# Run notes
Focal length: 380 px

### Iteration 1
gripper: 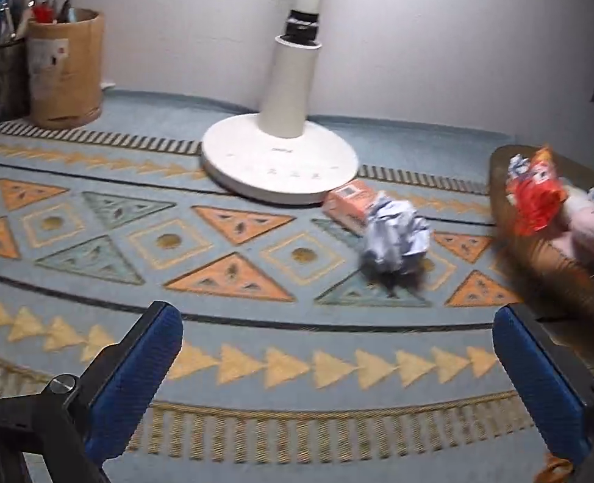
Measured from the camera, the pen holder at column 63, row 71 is thirty-one centimetres away.
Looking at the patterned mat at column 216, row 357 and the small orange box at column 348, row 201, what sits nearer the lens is the patterned mat.
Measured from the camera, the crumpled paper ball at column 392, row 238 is twenty-five centimetres away.
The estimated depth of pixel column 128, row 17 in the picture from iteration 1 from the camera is thirty-six centimetres.

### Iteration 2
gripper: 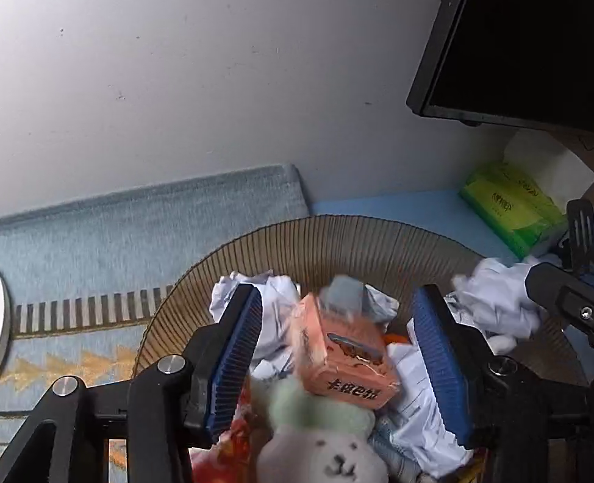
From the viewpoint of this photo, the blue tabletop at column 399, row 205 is forty-three centimetres away.
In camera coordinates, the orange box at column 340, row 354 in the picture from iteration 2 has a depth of fifteen centimetres.
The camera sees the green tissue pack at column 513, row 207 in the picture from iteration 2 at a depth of forty centimetres.
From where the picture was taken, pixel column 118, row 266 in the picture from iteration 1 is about twenty-four centimetres away.
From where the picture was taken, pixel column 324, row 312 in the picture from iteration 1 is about twenty-four centimetres away.
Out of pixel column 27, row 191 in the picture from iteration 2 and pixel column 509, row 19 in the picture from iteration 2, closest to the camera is pixel column 509, row 19 in the picture from iteration 2.
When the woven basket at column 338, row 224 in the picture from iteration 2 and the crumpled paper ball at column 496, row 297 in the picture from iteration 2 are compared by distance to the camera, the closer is the crumpled paper ball.
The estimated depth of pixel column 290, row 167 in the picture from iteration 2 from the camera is thirty-five centimetres.
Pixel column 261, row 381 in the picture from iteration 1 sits twenty centimetres from the camera.
